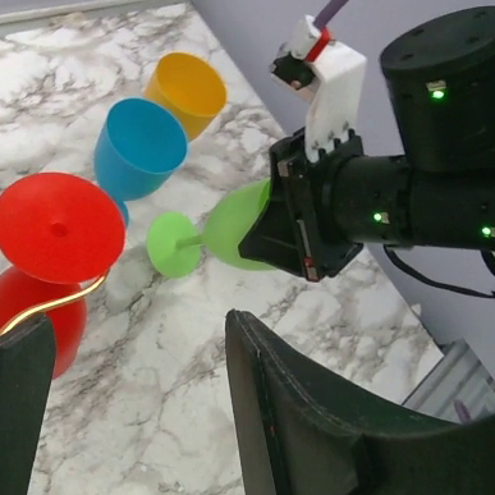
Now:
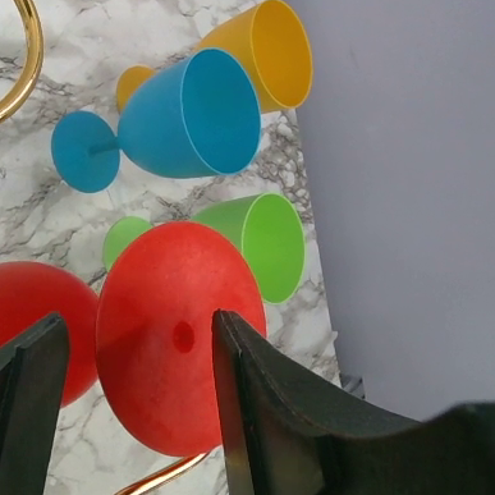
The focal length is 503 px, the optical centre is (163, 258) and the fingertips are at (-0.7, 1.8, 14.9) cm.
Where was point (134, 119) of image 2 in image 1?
[102, 171]
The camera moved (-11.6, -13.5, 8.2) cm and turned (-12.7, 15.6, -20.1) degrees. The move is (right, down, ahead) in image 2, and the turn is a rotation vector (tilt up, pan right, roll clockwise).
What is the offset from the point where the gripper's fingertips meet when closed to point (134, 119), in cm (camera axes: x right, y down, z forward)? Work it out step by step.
Same point in image 1: (102, 171)
Lens distortion: small
With the camera's turn undone = (102, 171) rotated by (12.7, -15.6, 20.1) degrees = (8, -4)
Parallax in x = 8 - 134 = -126 px
Pixels from centre = 8 - 163 = -155 px
Depth = (focal length × move right - pixels from centre × move ahead) / parallax = (503 × (-11.6) - (-155) × 8.2) / (-126) = (-5834.8 - (-1271)) / (-126) = -4563.8 / (-126) = 36.2 cm
Right of the camera = (x - centre x) × depth / focal length = (134 - 163) × 36.2 / 503 = -2.1 cm
Down from the camera = (y - centre y) × depth / focal length = (119 - 258) × 36.2 / 503 = -10.0 cm
From the fingertips = (right, down, depth) - fingertips = (-2.1, -10.0, 36.2) - (-0.7, 1.8, 14.9) = (-1.4, -11.8, 21.3) cm
If I closed now, would that point be between the fingertips? no
